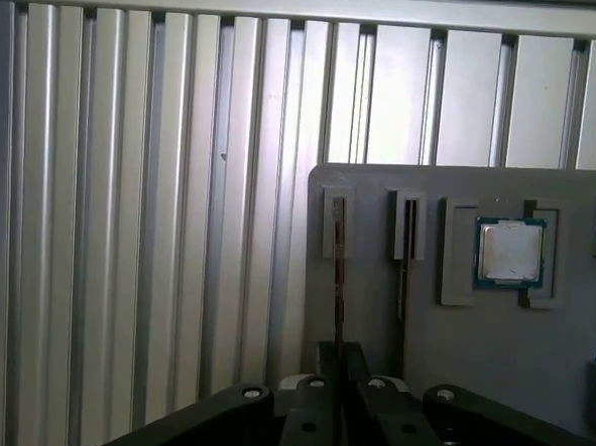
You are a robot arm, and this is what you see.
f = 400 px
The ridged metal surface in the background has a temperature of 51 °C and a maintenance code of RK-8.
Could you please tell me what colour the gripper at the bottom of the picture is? The gripper is black.
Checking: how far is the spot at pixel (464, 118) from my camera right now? About 21.8 cm
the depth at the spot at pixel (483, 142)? About 21.8 cm
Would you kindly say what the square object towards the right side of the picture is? A computer processor chip
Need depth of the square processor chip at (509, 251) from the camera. About 20.3 cm
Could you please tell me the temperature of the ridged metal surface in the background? 51 °C
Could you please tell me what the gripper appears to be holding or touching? A thin, upright brownish strip
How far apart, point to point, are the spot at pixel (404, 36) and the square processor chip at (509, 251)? About 12.9 cm
